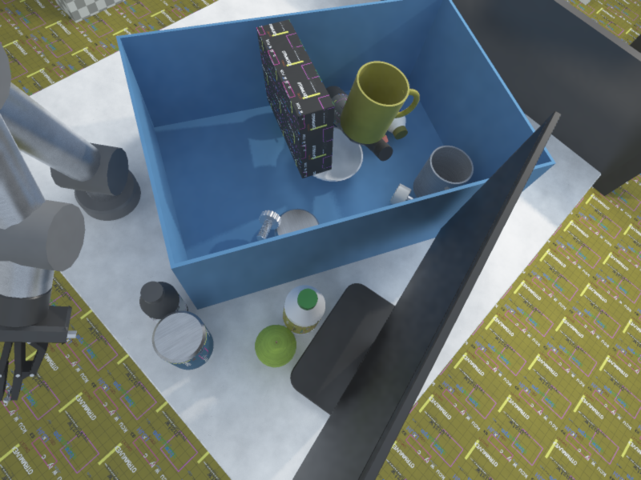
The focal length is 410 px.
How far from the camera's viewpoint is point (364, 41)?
31.96 inches

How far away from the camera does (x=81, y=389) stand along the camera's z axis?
128.4 centimetres

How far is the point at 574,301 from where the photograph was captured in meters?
1.634

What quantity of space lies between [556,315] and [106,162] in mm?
1644

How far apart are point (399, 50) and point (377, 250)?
1.469ft

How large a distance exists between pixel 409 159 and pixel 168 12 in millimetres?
1695

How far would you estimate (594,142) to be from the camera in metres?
0.906

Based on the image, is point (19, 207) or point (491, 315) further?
point (491, 315)

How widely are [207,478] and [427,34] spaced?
1349 mm

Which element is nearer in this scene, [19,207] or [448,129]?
[19,207]

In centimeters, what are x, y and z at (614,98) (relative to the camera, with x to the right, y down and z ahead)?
(59.6, -28.7, 82.2)

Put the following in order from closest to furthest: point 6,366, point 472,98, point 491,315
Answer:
point 6,366 → point 472,98 → point 491,315

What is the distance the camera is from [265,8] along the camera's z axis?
1.008 m

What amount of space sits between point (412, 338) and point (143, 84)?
642 millimetres

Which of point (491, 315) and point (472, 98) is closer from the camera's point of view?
point (472, 98)

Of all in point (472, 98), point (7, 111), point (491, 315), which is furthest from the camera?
point (491, 315)

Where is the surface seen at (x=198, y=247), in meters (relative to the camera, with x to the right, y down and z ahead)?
(-0.223, 0.014, 0.741)

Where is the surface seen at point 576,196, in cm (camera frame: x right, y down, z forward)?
(57.1, -9.7, 90.5)

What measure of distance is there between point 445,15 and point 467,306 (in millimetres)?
565

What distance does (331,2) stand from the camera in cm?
104.7

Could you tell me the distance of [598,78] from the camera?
32.26 inches

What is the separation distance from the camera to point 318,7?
1.033 meters

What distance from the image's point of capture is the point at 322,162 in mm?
708
